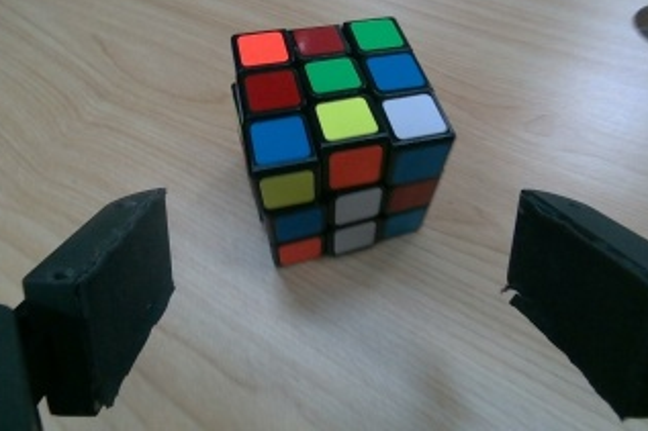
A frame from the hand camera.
The width across the cube works out to six centimetres.
